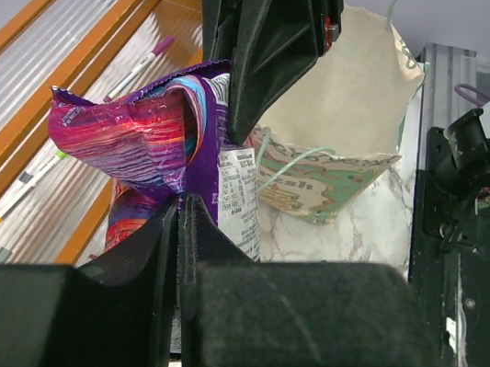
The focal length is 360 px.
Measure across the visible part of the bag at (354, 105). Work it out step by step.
Actual span: about 25.7 cm
Endpoints: (277, 208), (403, 42)
Apparent span = sqrt((403 - 277)^2 + (208 - 42)^2) = 208 px
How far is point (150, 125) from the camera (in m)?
0.131
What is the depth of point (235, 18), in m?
0.187
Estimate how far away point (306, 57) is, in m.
0.207
